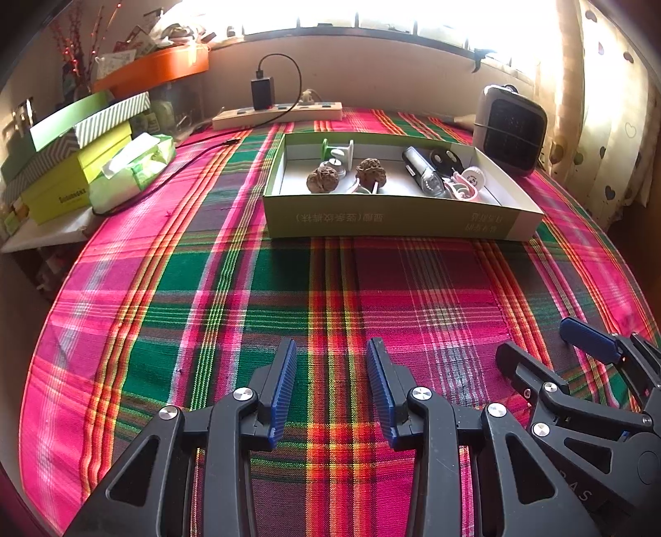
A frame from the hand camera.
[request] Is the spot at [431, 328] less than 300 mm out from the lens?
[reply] Yes
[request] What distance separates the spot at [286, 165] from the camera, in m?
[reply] About 0.258 m
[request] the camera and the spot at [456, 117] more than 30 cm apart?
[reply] Yes
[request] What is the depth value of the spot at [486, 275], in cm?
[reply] About 16.3 cm
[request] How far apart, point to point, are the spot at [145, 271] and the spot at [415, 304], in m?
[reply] About 0.199 m
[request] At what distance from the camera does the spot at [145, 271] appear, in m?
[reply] About 0.162 m
